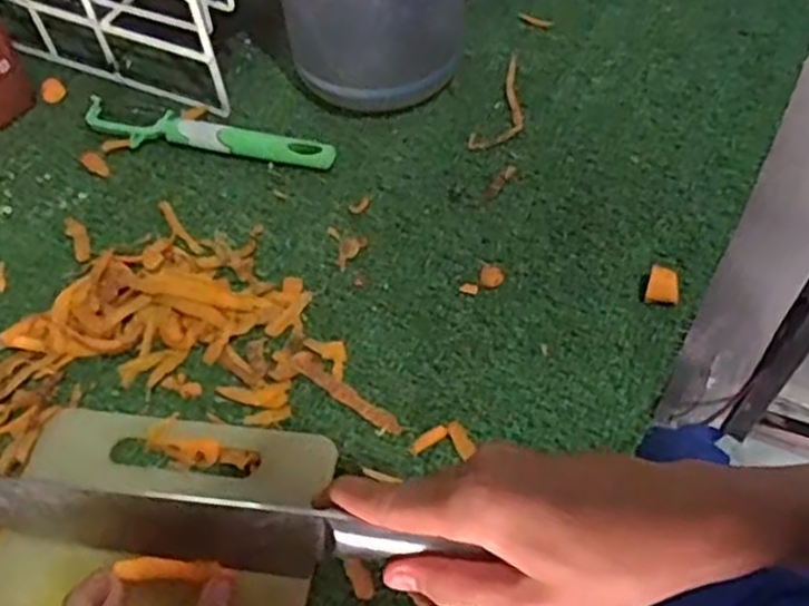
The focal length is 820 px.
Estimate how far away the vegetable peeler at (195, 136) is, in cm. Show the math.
Opposite edges: (85, 114), (332, 165)
Physical span ≈ 16.3 cm
Apparent span = √((332 − 85)² + (165 − 114)²) = 252 px
Depth = focal length × physical span ÷ apparent span = 820 × 16.3 ÷ 252 = 53.0 cm
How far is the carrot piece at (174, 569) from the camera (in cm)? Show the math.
Opposite edges: (111, 568), (221, 572)
Physical span ≈ 4.8 cm
Apparent span = √((221 − 111)² + (572 − 568)²) = 110 px
Depth = focal length × physical span ÷ apparent span = 820 × 4.8 ÷ 110 = 35.8 cm
